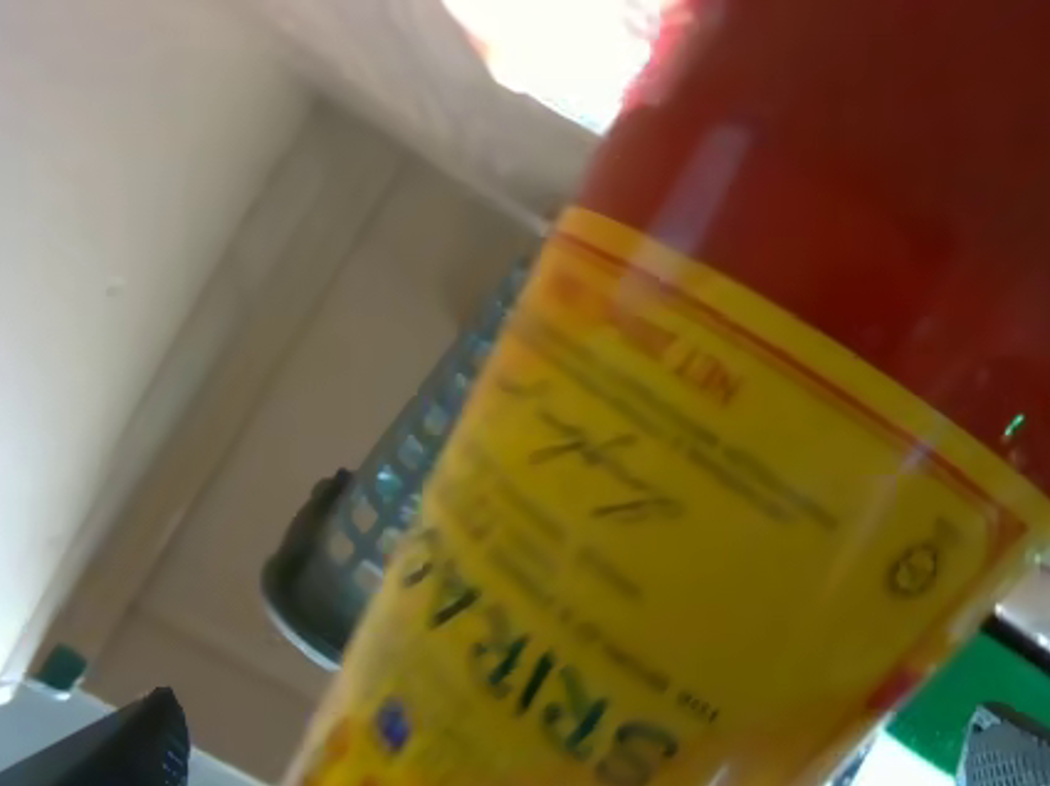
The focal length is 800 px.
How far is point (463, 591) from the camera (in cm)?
6.8
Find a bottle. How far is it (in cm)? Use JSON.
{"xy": [917, 243], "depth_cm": 5.8}
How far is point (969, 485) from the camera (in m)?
0.062
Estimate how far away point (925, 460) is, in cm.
6.0
